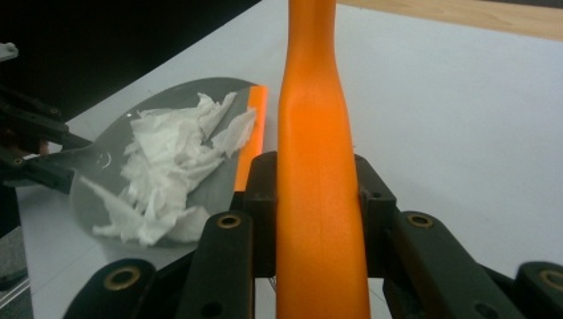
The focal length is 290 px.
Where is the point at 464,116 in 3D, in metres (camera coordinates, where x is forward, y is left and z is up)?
(0.248, -0.159, 0.037)

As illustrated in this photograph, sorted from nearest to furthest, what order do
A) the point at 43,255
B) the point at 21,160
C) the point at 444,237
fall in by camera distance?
the point at 444,237 < the point at 21,160 < the point at 43,255

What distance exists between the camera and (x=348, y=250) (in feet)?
0.235

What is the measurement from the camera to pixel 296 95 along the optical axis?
0.095 m

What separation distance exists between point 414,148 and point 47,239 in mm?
349

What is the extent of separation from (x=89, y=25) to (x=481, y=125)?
0.485m

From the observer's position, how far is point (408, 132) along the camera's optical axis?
253 mm

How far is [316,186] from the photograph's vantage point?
80 millimetres

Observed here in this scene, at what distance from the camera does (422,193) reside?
0.213 meters

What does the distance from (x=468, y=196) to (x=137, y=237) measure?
241mm

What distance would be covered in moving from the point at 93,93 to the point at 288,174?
470 mm

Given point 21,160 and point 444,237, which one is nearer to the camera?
point 444,237

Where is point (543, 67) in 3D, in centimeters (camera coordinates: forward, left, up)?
(26.0, -23.8, 8.3)

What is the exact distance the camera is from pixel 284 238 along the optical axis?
7.5 cm

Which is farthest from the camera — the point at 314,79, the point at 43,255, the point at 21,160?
the point at 43,255

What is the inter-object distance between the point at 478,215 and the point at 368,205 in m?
0.163

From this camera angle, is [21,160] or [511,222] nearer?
[511,222]

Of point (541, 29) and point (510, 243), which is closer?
point (510, 243)

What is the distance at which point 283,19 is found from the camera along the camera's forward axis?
17.42 inches

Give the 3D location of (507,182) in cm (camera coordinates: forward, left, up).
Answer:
(20.2, -16.0, -1.7)

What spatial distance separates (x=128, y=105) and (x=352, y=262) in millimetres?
405

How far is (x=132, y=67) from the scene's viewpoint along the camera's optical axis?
0.458m

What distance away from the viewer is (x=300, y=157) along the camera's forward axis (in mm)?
84
